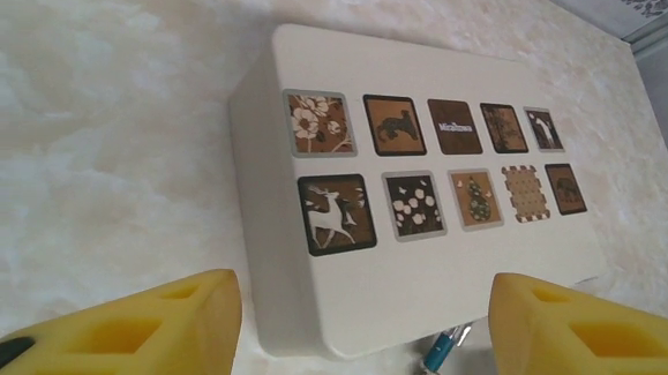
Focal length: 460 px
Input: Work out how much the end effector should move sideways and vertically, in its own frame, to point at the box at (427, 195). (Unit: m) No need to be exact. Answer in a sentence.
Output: You'd move 0.04 meters to the right and 0.08 meters down.
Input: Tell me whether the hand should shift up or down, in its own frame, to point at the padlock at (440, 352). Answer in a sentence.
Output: Shift down.
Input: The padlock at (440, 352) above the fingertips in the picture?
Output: No.
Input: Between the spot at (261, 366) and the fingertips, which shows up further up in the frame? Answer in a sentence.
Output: The fingertips are further up in the frame.
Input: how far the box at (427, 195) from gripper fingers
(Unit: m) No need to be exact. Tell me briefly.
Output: 0.17 meters in a straight line.
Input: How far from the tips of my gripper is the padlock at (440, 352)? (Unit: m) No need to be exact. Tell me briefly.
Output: Roughly 0.24 meters.
